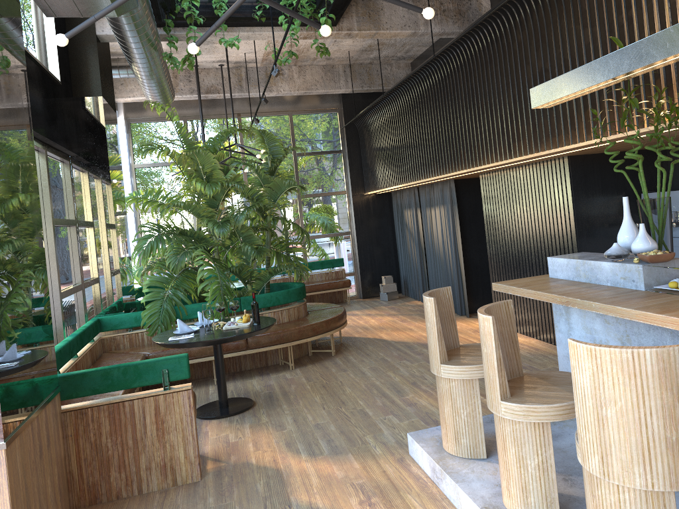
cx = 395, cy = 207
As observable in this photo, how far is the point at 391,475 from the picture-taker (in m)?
3.72

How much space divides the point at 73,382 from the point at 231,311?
3035 mm

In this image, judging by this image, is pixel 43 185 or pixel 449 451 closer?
pixel 449 451

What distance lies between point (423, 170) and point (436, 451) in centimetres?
517

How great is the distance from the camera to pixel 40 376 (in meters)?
3.39

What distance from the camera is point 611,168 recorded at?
605cm

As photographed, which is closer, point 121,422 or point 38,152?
point 121,422

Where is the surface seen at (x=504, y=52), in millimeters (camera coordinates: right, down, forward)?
(1096, -1556, 5916)

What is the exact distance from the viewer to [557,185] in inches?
241

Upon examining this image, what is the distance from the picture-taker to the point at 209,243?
700 centimetres

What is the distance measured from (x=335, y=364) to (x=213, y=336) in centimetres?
196

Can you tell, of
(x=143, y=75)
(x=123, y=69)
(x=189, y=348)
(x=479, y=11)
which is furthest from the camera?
(x=123, y=69)

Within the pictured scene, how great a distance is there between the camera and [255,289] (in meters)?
7.35

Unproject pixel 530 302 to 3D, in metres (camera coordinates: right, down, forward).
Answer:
(1.58, 1.11, 6.88)

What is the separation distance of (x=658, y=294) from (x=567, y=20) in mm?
2576

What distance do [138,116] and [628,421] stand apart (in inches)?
408

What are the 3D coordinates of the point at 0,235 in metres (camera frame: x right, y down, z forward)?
(-2.00, 0.14, 2.99)

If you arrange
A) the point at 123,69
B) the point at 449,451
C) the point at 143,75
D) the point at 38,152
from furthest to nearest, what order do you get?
1. the point at 123,69
2. the point at 143,75
3. the point at 38,152
4. the point at 449,451

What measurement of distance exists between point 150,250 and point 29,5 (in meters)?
2.74

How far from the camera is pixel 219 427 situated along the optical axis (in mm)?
4946

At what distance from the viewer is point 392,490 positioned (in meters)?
3.52

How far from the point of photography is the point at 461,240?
8.81m
